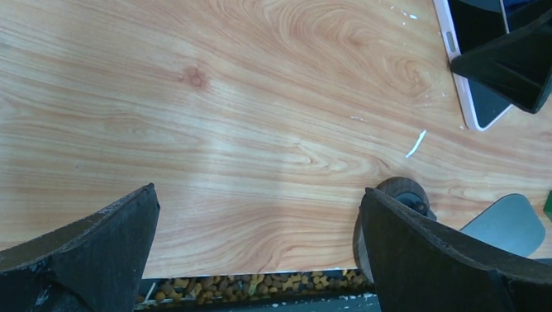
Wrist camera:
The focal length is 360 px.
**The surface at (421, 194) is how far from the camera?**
31.5 cm.

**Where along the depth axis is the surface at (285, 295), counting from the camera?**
27.0 cm.

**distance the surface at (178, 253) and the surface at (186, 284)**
3.5 cm.

